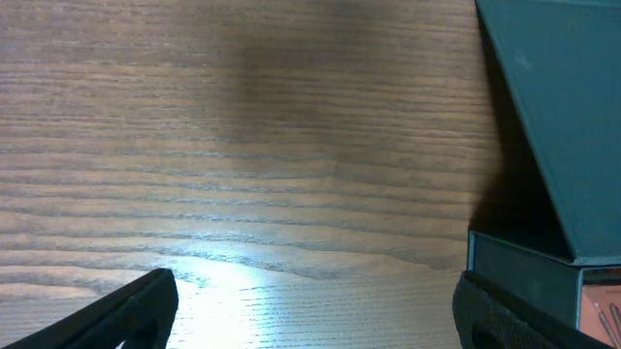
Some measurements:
Need depth of the textured dark lid at (555, 37) from the camera.
approximately 8.3 in
Robot, how far up or down in your own frame do you need to shift to line up with the textured dark lid at (555, 37)?
up: 2.5 in
Where does the textured dark lid at (555, 37) sit, left or right, with respect to the gripper?
right
